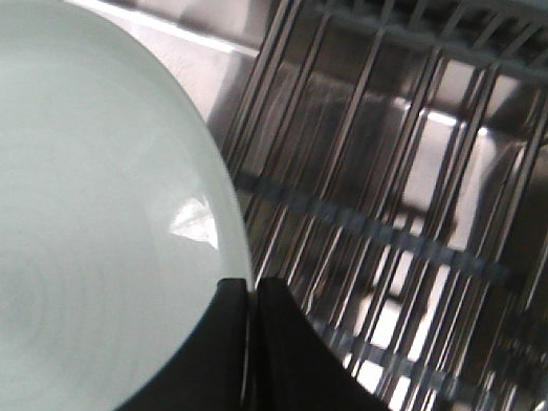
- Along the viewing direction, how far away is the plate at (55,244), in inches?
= 6.5
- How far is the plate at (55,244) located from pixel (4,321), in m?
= 0.030
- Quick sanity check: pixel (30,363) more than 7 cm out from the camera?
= yes
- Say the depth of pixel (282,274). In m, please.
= 0.286
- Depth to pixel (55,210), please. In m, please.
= 0.166
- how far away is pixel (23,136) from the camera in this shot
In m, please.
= 0.170
